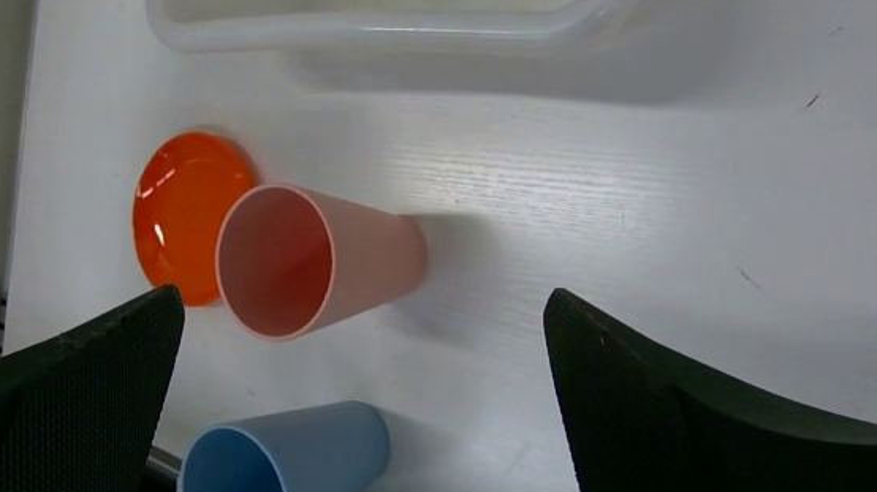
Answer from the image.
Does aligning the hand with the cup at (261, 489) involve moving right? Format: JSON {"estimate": false}
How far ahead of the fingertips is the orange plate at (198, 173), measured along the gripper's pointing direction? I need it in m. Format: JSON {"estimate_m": 0.301}
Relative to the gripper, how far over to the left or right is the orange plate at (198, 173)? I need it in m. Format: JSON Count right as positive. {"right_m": -0.161}
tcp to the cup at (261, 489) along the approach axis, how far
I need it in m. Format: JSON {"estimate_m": 0.046}
